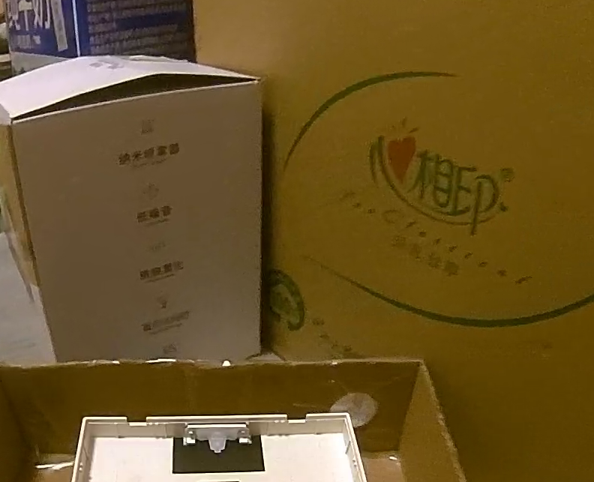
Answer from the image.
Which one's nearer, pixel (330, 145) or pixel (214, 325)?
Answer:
Pixel (330, 145) is the nearer one.
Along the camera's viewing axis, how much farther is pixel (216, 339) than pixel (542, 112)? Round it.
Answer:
0.16 m behind.
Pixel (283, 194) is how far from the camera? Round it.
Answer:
Around 0.32 m.
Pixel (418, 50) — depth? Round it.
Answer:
Around 0.22 m.
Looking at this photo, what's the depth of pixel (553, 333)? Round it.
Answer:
About 0.20 m.
